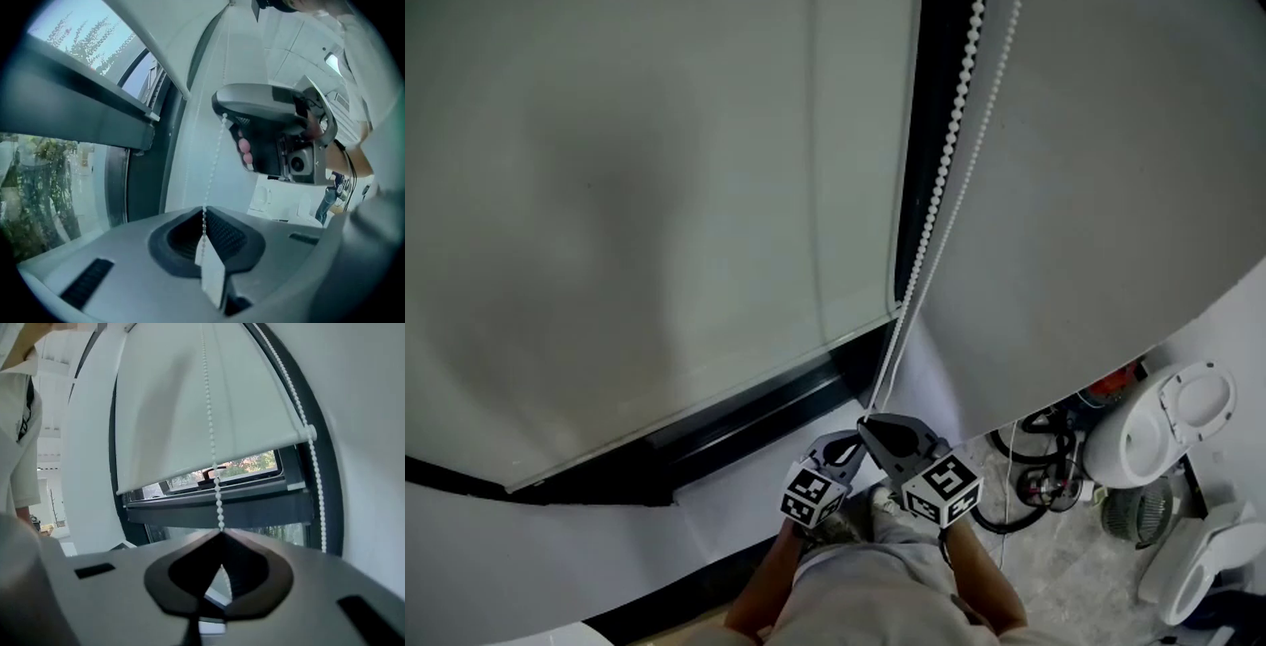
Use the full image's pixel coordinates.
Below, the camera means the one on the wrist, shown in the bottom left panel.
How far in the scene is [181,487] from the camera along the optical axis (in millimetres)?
677

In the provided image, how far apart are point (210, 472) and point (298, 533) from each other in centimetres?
40.9

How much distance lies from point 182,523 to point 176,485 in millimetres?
377

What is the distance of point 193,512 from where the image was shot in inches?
12.87

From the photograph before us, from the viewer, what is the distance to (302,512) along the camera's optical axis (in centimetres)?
18.5

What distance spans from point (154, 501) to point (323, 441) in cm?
45.5

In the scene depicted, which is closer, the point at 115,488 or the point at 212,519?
the point at 212,519

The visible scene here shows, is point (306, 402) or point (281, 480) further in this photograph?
point (281, 480)

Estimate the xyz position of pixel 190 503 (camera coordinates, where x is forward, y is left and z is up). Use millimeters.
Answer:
(319, 31, -50)

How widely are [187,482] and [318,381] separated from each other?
2.062ft

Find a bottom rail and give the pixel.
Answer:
[248, 451]

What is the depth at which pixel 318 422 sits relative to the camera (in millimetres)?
113

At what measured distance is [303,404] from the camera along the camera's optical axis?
0.391 ft

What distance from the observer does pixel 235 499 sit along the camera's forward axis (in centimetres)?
25.3

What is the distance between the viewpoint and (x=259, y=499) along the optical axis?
8.99 inches

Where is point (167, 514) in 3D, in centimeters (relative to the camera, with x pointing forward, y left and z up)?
(38.9, 11.2, -9.5)

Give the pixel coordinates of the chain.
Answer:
(210, 427)

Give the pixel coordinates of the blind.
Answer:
[198,387]

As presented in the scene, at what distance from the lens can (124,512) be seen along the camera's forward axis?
0.569 meters

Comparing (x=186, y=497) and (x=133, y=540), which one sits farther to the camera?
(x=133, y=540)
